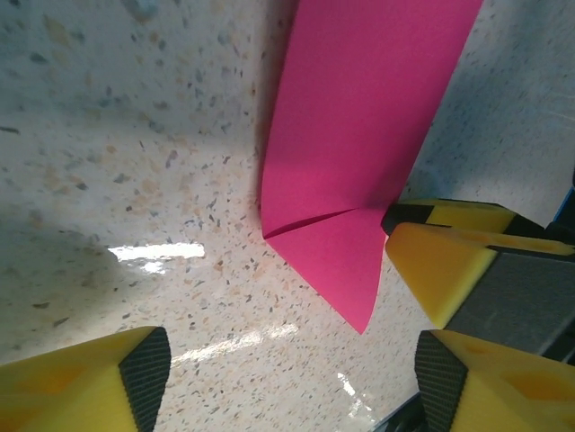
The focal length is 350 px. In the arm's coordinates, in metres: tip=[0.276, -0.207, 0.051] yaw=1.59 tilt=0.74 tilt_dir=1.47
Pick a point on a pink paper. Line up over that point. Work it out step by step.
Pink paper: at (370, 63)
Going straight down, the gripper lands at: (212, 269)
Offset right in the image ≈ 0.071 m
Offset up in the image ≈ 0.059 m
Image right, in the arm's axes = (cos(yaw), sin(yaw)) = (cos(1.59), sin(1.59)) = (-0.019, 1.000)
Image up, in the arm's axes = (-sin(yaw), cos(yaw)) = (-1.000, -0.019)
Move = offset right * image right + offset up * image up = 0.071 * (-0.019, 1.000) + 0.059 * (-1.000, -0.019) = (-0.060, 0.070) m
New position = tip + move = (0.276, -0.207) + (-0.060, 0.070) = (0.216, -0.137) m
Distance to move = sqrt((-0.060)^2 + 0.070^2) = 0.092 m
Lined up before the move (within 0.02 m)? 0.092 >= 0.02, so no
